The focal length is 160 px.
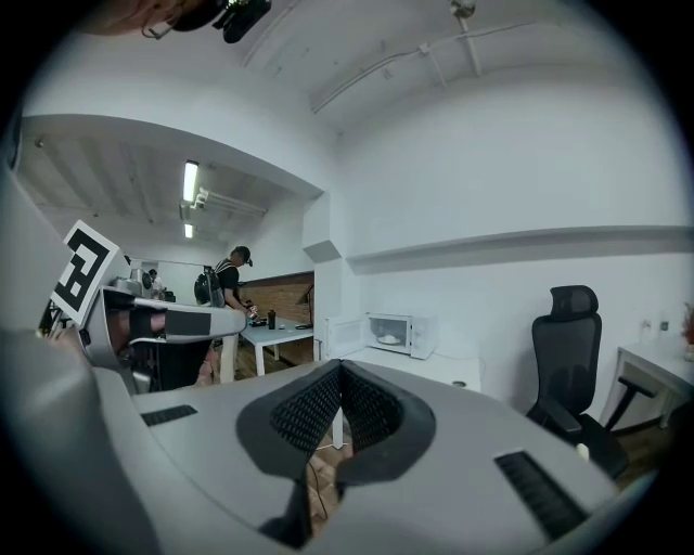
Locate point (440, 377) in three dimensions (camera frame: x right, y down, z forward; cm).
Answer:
(44.9, 48.1, 64.1)

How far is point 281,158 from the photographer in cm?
113.6

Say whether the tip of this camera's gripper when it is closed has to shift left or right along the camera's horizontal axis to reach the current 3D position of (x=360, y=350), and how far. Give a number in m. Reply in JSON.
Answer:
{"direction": "right", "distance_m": 0.104}

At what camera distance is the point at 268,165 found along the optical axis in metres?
1.08

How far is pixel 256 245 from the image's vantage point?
3.23m

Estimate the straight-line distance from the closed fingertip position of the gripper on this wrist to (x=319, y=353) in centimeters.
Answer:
163.2

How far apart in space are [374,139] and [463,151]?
87.4cm

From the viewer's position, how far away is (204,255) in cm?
425.2

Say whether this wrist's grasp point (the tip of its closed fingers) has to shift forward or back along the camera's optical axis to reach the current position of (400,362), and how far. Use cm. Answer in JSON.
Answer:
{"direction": "forward", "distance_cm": 74.2}

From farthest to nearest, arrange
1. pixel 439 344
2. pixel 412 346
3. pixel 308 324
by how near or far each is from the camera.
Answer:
pixel 308 324, pixel 439 344, pixel 412 346

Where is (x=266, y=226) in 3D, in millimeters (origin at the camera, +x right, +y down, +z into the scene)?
(-1567, -993, 2952)

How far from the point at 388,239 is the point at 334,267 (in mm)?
588

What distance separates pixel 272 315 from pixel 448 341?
1.72 metres

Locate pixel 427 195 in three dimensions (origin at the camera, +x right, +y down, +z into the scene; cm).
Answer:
(57.2, -56.8, 101.1)

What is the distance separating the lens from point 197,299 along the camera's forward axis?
1347 mm

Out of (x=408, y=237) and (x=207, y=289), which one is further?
(x=207, y=289)

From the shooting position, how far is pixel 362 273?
5.120 ft

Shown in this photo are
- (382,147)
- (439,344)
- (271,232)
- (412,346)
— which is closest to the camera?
(412,346)

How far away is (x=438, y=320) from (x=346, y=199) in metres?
1.34

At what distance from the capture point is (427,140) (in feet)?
3.22

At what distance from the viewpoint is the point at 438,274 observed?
110.6cm

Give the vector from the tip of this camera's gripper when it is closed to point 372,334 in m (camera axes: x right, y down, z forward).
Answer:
(0.195, 0.362, 1.020)

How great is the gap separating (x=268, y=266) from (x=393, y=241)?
2298mm

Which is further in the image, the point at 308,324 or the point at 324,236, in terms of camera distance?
the point at 308,324

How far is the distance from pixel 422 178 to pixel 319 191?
3.097ft

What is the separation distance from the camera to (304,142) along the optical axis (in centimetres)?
130.3

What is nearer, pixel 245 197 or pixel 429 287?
pixel 429 287
